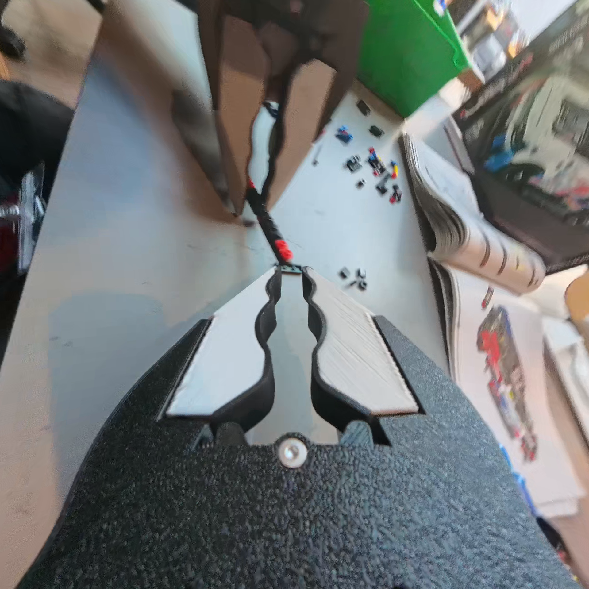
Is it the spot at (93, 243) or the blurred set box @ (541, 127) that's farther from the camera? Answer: The blurred set box @ (541, 127) is deeper.
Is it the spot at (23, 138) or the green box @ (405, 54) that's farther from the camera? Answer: The green box @ (405, 54) is deeper.
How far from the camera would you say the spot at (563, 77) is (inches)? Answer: It's about 17.5 inches away.
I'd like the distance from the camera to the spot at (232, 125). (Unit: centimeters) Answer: It's roughly 14.7 centimeters from the lens.
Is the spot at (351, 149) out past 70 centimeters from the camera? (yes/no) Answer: No
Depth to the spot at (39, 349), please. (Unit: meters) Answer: 0.110 meters from the camera.
